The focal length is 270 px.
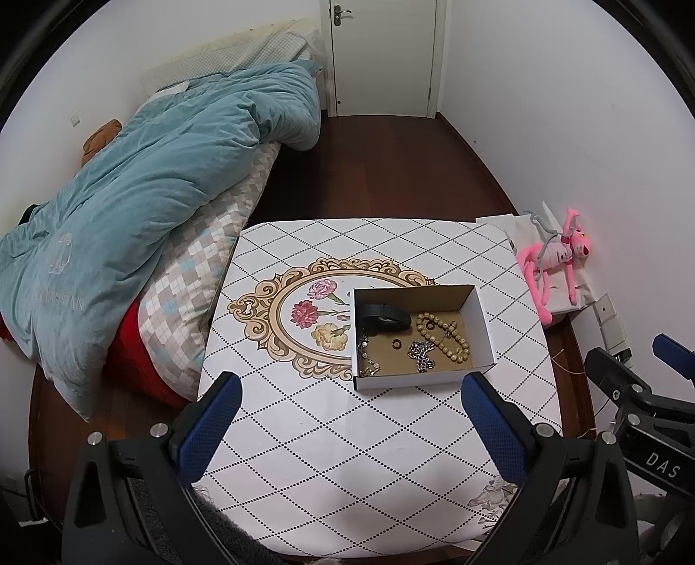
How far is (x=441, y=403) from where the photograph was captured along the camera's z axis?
32.6 centimetres

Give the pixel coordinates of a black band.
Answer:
[385, 316]

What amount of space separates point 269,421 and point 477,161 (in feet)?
5.63

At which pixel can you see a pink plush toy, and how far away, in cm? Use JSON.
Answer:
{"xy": [560, 257], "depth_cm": 67.7}

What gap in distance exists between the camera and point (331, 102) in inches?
69.60

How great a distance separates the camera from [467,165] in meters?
1.44

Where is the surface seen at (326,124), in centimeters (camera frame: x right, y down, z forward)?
(-18.3, -133.9, 178.2)

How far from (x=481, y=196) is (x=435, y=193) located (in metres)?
0.28

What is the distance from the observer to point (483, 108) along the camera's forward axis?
113.1 cm

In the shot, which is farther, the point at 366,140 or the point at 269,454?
the point at 366,140

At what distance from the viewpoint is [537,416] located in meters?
0.30

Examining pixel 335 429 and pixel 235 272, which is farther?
pixel 235 272

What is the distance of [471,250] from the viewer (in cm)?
47.0

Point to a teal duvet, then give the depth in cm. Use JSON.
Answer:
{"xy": [152, 174], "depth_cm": 36.1}

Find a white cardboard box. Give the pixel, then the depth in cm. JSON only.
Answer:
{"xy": [480, 320], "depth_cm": 32.7}

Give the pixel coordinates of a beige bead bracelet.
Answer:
(443, 337)

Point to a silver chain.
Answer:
[422,354]

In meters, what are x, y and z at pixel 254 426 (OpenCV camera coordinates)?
(-0.130, 0.177, 0.314)

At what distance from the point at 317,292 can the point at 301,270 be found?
0.175 feet

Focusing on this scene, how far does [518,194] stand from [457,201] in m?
0.33

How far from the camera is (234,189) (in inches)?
22.71

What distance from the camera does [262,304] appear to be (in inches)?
16.46

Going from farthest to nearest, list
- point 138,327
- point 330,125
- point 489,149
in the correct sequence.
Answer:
point 330,125, point 489,149, point 138,327
